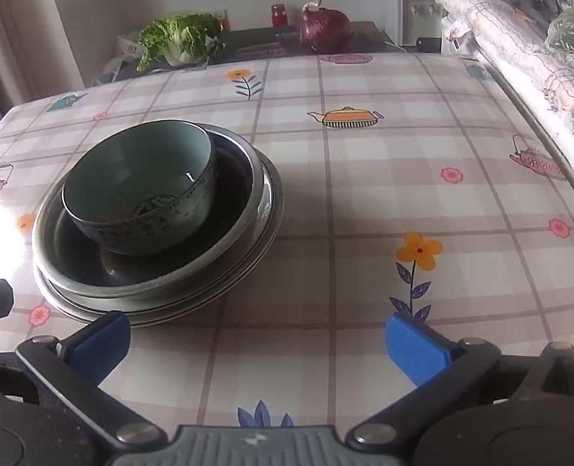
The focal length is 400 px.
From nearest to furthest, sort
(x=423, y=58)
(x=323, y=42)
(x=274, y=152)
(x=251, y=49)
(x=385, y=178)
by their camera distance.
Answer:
(x=385, y=178), (x=274, y=152), (x=423, y=58), (x=323, y=42), (x=251, y=49)

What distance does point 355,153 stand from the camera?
14.32 inches

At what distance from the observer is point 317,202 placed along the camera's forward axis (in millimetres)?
322

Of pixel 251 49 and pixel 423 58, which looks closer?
pixel 423 58

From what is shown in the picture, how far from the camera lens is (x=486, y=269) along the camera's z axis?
0.26 metres

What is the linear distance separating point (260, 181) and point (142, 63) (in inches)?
22.51

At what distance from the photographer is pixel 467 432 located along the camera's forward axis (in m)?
0.06

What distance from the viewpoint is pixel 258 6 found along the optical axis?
1861mm

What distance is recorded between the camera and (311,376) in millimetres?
220

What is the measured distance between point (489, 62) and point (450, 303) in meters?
0.46

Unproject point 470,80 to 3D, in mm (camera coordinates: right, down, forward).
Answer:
(246, -198, 467)

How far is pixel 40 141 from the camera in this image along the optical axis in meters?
0.46

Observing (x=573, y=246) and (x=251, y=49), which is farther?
(x=251, y=49)

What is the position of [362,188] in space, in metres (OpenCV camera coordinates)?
(0.063, -0.037, 0.330)

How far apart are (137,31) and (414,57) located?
6.298 ft

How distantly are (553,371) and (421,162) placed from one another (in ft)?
0.97

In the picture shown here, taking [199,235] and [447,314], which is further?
[199,235]

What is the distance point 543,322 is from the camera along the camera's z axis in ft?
0.73

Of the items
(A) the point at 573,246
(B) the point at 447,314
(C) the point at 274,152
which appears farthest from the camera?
(C) the point at 274,152

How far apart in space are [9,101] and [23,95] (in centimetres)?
6.6

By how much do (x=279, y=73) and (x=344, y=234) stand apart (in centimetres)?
30.8

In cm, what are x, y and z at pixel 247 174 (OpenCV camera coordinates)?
(-2.6, -3.9, 26.5)

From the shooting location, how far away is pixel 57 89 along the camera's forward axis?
1580 mm
